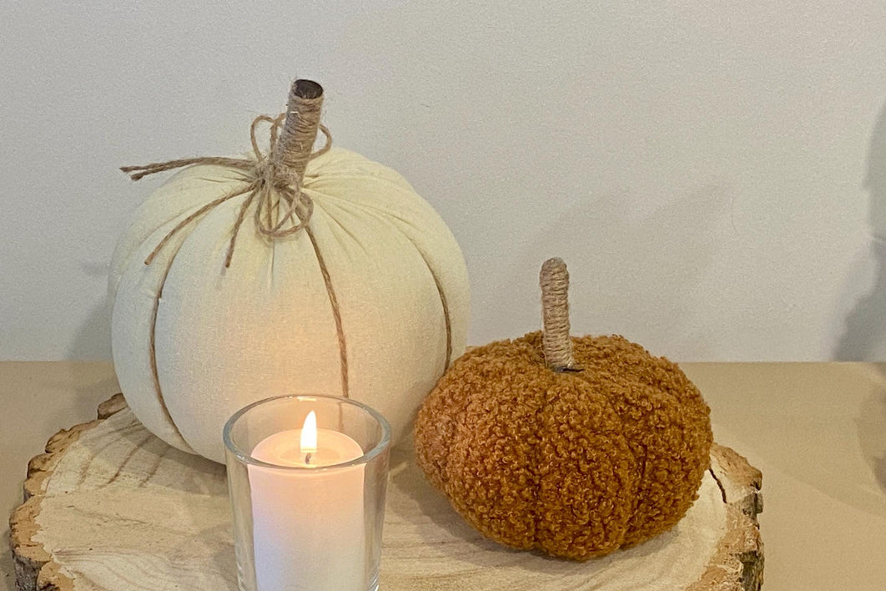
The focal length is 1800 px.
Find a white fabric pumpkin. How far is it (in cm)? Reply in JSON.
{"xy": [284, 300], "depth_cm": 73.6}
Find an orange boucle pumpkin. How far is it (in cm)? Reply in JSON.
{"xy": [564, 436], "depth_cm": 70.0}
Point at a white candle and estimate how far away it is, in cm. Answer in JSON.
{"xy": [309, 520], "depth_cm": 67.4}
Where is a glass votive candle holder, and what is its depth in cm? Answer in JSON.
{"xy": [306, 509], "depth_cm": 67.3}
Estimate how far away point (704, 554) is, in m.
0.73
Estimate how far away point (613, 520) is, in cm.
70.8
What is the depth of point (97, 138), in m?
0.93
